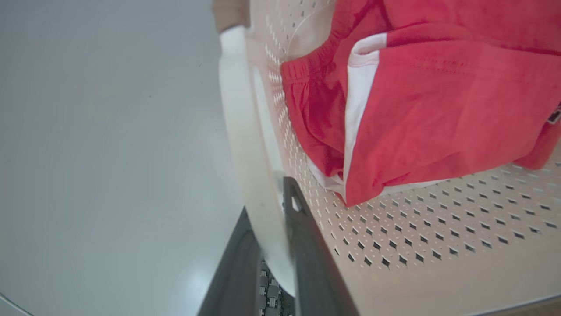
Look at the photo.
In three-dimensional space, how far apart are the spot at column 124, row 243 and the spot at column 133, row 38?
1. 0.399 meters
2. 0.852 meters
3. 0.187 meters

1

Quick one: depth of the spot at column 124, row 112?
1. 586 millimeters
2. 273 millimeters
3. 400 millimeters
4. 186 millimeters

3

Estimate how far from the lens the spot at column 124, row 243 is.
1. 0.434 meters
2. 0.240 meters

1

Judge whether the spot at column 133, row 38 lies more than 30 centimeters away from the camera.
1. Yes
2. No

1

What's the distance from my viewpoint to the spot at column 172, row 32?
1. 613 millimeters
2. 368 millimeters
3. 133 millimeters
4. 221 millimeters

2

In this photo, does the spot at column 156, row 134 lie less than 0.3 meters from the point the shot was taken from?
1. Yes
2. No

2

